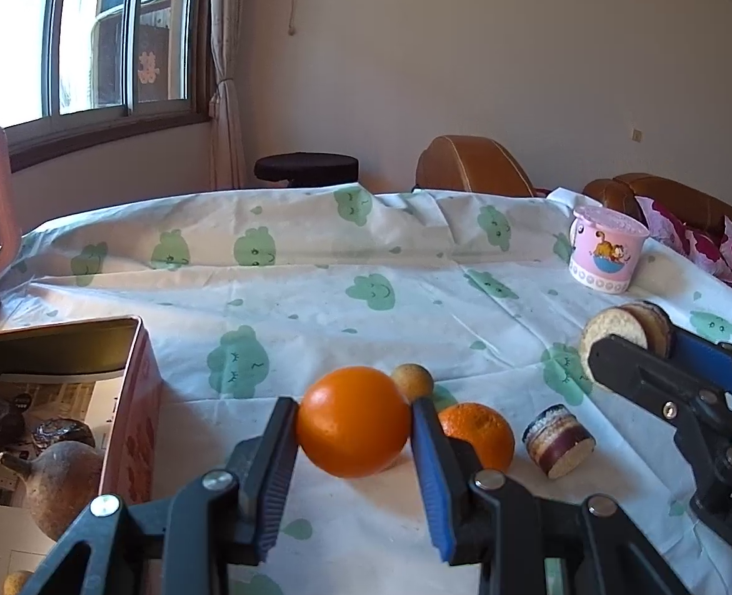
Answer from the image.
For the pink cartoon cup at (609, 250) and the dark stool at (305, 169), which is farther from the camera?
the dark stool
Which is at less depth: the open tin box at (140, 372) or the brown pear at (62, 487)?
the brown pear
I want the one farther from the camera, point (198, 525) or the small round tan fruit at (413, 381).
the small round tan fruit at (413, 381)
